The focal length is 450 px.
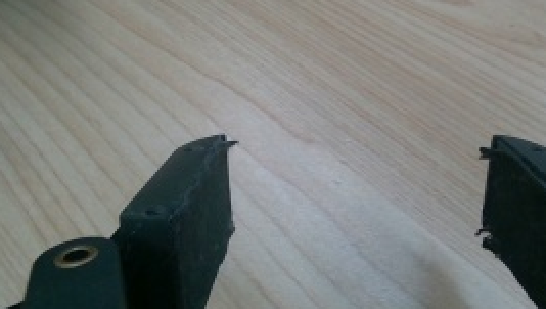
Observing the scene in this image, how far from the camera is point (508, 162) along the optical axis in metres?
0.085

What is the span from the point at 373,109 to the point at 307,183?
0.037m

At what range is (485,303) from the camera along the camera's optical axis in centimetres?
11.8

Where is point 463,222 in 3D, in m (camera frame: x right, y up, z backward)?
(0.058, -0.021, -0.130)

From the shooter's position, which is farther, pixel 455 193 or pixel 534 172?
pixel 455 193

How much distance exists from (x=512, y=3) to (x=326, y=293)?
14.2cm

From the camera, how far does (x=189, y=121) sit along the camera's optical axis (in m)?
0.161

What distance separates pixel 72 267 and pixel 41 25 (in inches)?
6.41

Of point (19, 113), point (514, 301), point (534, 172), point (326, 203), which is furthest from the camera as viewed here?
point (19, 113)

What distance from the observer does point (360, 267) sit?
0.128 m

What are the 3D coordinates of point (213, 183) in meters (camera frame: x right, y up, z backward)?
(-0.011, -0.006, -0.089)

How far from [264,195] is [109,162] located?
0.055 metres

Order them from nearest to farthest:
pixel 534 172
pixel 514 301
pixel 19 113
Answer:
1. pixel 534 172
2. pixel 514 301
3. pixel 19 113

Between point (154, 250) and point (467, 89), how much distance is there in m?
0.128

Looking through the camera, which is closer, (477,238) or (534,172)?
(534,172)

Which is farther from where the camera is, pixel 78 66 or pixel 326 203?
pixel 78 66

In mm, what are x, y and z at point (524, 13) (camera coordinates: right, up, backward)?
(103, 58, -170)

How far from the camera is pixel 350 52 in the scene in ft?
0.556

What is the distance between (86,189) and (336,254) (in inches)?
3.29

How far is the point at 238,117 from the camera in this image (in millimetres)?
160

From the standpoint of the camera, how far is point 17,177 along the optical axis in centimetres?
15.8

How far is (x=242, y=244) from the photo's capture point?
136 millimetres

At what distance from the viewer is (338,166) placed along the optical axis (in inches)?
5.71
